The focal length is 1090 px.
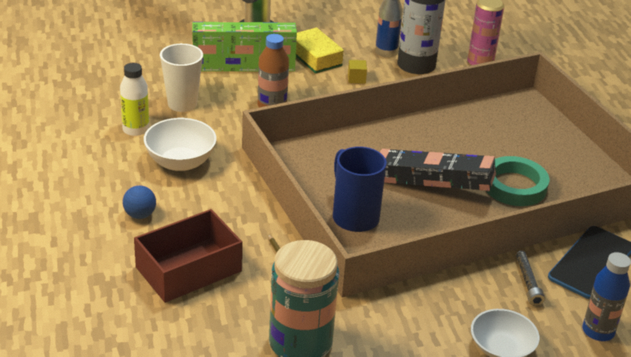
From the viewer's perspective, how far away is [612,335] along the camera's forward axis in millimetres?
1544

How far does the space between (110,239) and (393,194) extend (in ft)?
1.516

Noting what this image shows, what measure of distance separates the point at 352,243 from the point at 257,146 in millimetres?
243

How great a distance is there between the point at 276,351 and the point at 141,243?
0.883 ft

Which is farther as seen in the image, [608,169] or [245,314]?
[608,169]

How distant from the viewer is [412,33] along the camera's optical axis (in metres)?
2.048

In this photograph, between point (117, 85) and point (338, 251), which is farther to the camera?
point (117, 85)

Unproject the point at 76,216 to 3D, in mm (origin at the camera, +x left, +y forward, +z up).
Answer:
(373, 1701, -59)

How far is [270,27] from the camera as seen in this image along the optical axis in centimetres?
203.5

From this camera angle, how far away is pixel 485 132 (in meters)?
1.945

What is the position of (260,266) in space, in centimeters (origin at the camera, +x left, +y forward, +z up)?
(8.2, 163.1, -13.2)

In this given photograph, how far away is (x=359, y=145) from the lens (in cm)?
189.1

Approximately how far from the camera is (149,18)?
2.210 m

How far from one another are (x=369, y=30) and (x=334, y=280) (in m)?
0.920

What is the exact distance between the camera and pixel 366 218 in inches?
66.52

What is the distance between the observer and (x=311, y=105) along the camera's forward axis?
1874 mm

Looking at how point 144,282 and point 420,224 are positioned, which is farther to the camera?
point 420,224

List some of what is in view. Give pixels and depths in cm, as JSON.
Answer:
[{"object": "bowl", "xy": [504, 333], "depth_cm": 154.1}, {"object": "bin", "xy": [185, 248], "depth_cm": 164.9}]
